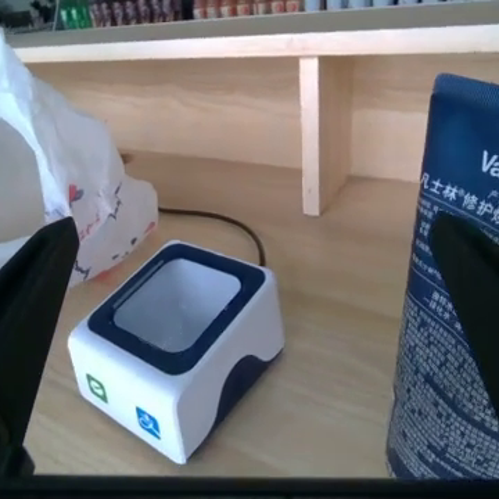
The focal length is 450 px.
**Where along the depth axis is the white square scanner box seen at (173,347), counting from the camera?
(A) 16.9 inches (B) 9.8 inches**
B

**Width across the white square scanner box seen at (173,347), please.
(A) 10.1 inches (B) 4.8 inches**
B

